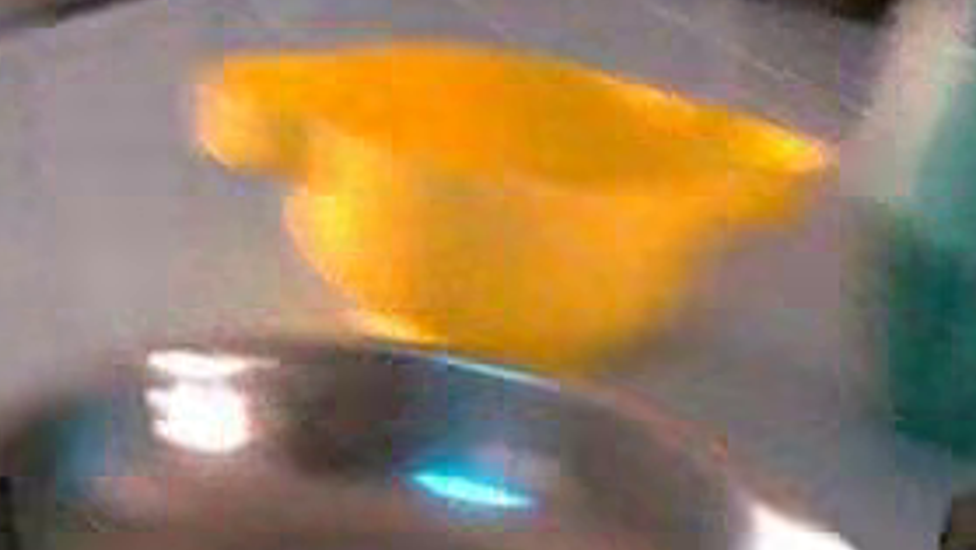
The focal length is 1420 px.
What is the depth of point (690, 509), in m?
0.26
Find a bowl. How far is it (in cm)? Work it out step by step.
Location: (512, 204)
Opposite edges: (201, 135), (713, 251)
Apparent size = √((713 − 201)² + (251 − 135)²) = 525 px
Real size ≈ 12.0 cm
Depth = focal length × real size / apparent size = 1420 × 12.0 / 525 = 32.5 cm
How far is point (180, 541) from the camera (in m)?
0.26
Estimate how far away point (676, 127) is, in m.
0.37
